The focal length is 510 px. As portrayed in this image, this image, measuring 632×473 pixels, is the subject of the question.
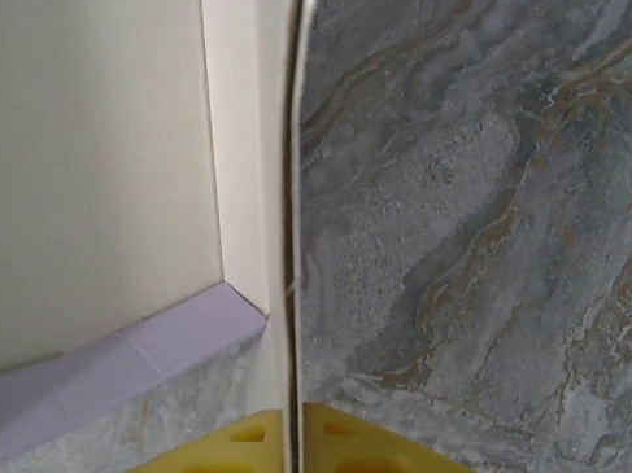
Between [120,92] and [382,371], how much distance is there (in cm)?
20.9

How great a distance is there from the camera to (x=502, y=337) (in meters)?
0.306

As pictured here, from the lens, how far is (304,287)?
0.283 meters

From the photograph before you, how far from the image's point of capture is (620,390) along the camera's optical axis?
0.325m

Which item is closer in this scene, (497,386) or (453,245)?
(453,245)

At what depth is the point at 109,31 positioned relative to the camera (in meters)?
0.198

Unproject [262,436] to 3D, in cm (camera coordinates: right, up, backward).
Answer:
(-0.8, -3.2, -8.0)

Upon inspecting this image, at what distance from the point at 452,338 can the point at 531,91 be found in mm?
143

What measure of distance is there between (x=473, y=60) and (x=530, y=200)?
8.3 cm

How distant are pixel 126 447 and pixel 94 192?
0.170 metres

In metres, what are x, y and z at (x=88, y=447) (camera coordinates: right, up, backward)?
(-0.137, -0.128, -0.296)

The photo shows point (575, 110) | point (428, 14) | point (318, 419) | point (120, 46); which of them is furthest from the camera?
point (575, 110)

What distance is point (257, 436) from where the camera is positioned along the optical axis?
0.080 meters

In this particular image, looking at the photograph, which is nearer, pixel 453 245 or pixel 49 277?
pixel 49 277

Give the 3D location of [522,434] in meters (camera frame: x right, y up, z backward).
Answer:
(0.130, -0.125, -0.327)

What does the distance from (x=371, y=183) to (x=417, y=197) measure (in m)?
0.026

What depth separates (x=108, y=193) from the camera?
21.9 cm

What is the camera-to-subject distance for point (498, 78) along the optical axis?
0.868ft

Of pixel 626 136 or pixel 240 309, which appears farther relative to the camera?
pixel 626 136

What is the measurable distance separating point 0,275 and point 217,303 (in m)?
0.101

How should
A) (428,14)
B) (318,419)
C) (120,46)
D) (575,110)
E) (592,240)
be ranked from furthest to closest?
(592,240), (575,110), (428,14), (120,46), (318,419)

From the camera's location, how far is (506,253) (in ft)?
0.957

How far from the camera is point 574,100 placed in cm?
27.2
